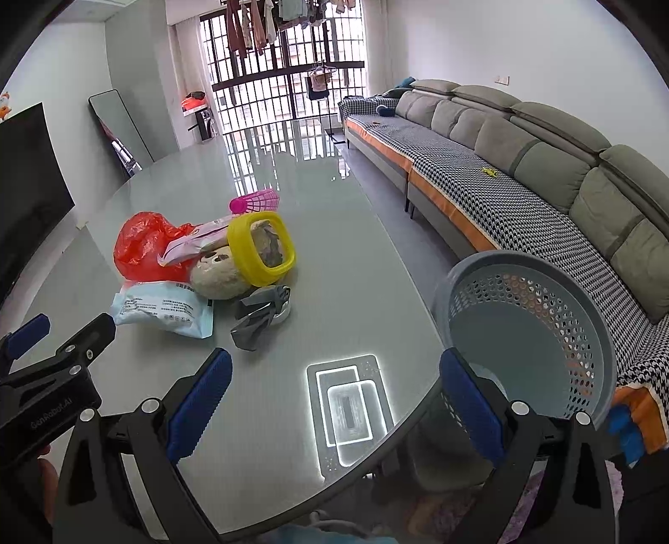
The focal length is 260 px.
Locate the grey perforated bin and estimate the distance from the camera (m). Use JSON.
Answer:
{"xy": [532, 331], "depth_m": 0.315}

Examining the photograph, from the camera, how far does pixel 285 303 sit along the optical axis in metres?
0.220

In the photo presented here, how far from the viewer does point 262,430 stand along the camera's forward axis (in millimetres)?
155

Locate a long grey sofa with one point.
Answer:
(545, 166)

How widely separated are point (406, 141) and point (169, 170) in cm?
143.3

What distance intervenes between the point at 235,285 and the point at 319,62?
4.065 meters

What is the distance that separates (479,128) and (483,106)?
0.962ft

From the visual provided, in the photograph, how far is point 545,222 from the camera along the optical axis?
31.44 inches

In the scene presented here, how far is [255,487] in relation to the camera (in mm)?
123

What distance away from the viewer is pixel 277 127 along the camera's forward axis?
895mm

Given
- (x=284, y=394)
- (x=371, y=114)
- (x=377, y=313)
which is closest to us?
(x=284, y=394)

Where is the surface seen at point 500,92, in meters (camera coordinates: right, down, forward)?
(1.188, -1.317, 1.244)

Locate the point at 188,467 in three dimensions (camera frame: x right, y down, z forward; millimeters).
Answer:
(-110, 143, 128)

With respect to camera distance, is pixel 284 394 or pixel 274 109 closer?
pixel 284 394

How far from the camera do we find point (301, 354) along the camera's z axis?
0.201 metres

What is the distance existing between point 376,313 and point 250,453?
15.6 centimetres

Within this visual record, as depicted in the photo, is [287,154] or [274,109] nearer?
[287,154]

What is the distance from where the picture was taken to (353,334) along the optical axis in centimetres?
21.2

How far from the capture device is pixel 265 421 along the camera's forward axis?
0.161 metres
